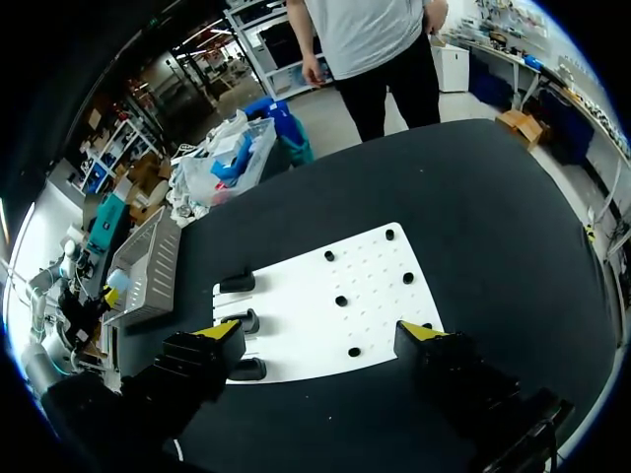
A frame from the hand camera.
point column 409, row 209 z-depth ... 27.0 cm
point column 160, row 144 z distance from camera ... 222.6 cm
point column 376, row 304 to point column 331, row 372 dist ... 9.4 cm
